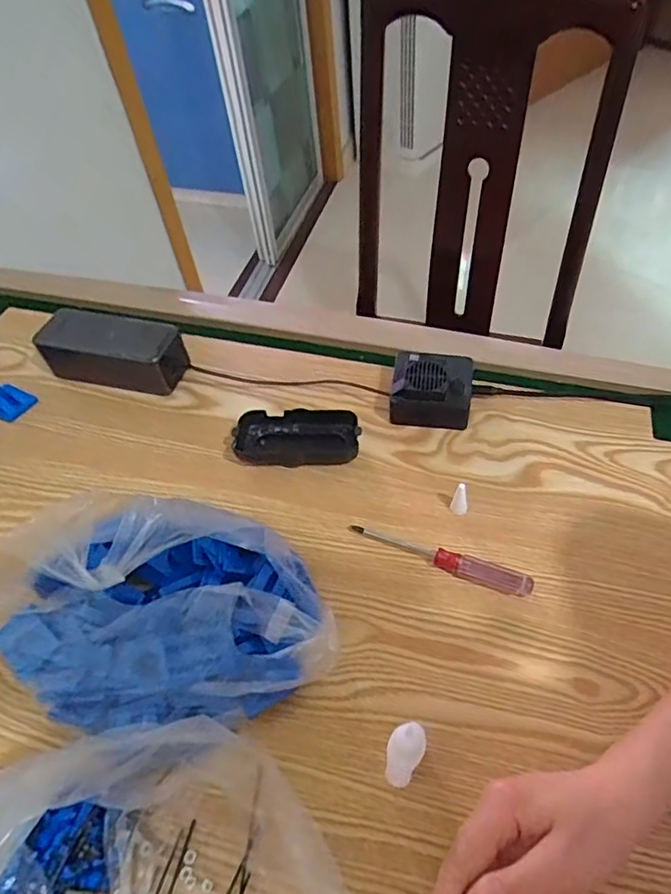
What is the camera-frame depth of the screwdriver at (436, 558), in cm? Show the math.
Opposite edges: (348, 528), (533, 590)
Real size parallel to the image plane ≈ 15.6 cm
Size in the image = √((533 − 348)² + (590 − 528)²) = 195 px
Focal length ≈ 570 px
Distance from the camera = focal length × real size ÷ size in the image = 570 × 15.6 ÷ 195 = 45.6 cm
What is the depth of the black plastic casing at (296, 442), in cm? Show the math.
Opposite edges: (232, 433), (361, 433)
Real size parallel to the image plane ≈ 11.9 cm
Size in the image = 361 − 232 = 129 px
Distance from the camera = focal length × real size ÷ size in the image = 570 × 11.9 ÷ 129 = 52.6 cm
